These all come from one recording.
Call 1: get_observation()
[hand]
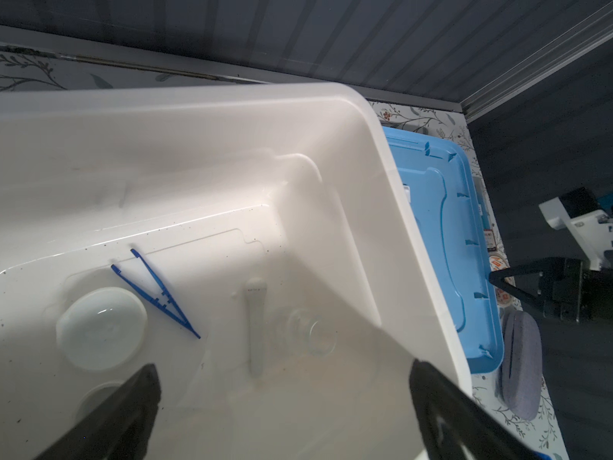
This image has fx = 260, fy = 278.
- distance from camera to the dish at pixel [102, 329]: 209 millimetres.
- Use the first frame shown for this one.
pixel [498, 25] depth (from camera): 427 millimetres.
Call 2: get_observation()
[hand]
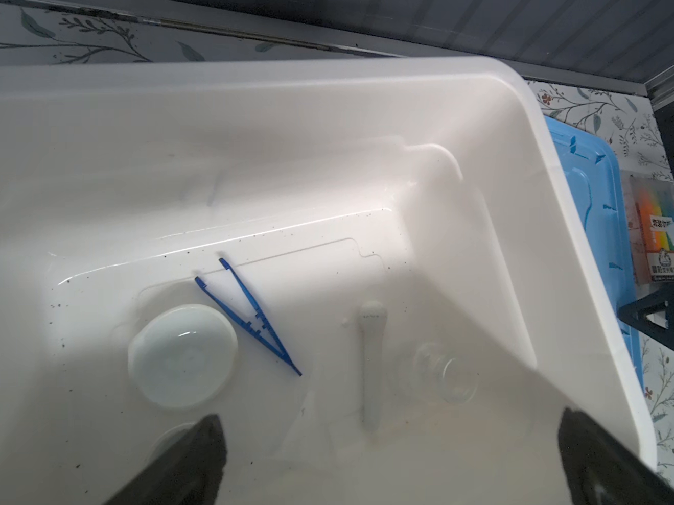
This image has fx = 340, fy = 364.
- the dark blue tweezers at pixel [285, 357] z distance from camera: 290 millimetres.
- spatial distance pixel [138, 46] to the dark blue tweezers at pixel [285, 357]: 277 millimetres.
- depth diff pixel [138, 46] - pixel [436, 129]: 99 millimetres.
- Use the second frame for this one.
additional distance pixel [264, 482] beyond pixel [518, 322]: 60 millimetres.
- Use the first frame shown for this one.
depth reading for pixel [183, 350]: 251 millimetres.
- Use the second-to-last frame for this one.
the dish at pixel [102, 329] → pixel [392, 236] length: 252 millimetres.
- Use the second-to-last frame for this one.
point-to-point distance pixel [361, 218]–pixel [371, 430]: 143 millimetres.
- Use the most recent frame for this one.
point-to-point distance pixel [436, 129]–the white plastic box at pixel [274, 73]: 116 millimetres.
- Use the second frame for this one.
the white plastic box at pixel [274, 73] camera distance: 151 millimetres.
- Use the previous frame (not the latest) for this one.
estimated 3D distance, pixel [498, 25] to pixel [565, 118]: 225 millimetres.
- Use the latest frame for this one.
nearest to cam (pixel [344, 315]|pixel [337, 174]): Pixel [337, 174].
